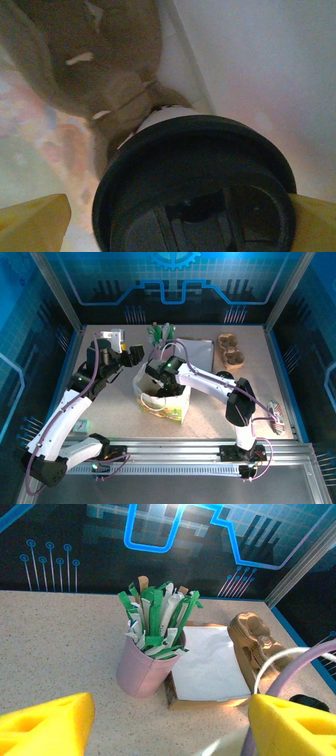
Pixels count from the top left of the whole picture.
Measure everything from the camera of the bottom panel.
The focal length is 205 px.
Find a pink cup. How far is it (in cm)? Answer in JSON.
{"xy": [141, 674], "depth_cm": 36.0}
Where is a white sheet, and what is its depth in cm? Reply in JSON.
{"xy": [209, 661], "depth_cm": 51.7}
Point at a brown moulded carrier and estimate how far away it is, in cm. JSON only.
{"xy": [257, 640], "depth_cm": 57.4}
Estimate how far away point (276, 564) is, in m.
0.747
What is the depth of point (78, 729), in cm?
7.9
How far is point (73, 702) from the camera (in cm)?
7.9
